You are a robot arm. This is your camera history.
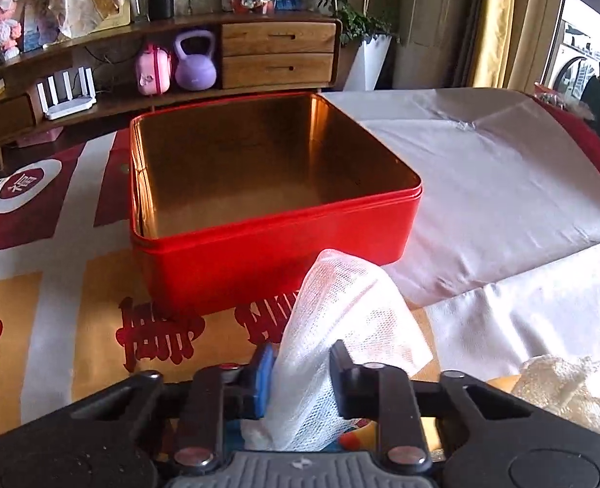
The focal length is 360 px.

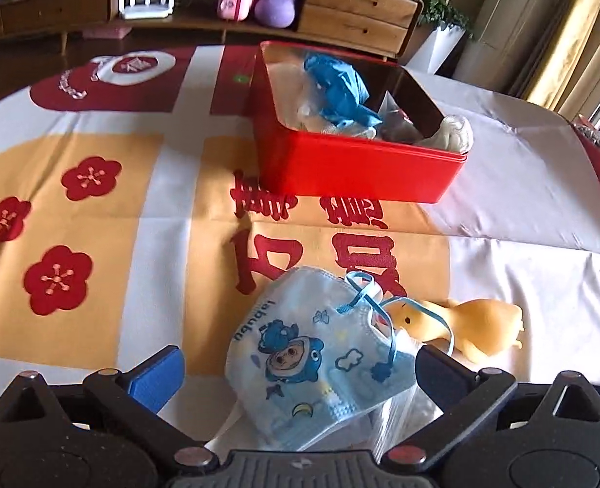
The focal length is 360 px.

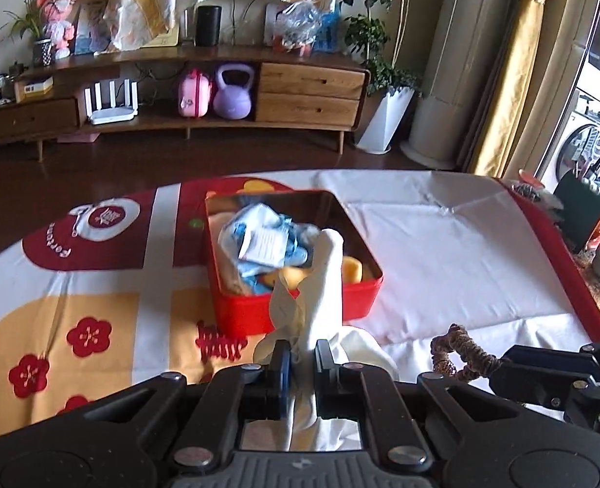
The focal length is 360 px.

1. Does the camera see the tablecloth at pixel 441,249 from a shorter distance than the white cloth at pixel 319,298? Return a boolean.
False
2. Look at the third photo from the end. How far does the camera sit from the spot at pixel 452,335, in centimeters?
About 20.4 cm.
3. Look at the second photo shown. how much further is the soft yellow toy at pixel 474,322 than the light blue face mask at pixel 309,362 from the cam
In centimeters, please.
About 4.3 cm.
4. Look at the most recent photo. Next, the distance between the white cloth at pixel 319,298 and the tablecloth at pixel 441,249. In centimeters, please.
About 45.7 cm.
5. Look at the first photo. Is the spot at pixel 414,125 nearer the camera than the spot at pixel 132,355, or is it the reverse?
The spot at pixel 132,355.
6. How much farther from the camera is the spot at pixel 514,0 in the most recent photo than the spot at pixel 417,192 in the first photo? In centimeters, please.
103.1 cm.
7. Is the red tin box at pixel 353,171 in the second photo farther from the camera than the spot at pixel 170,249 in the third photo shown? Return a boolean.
False
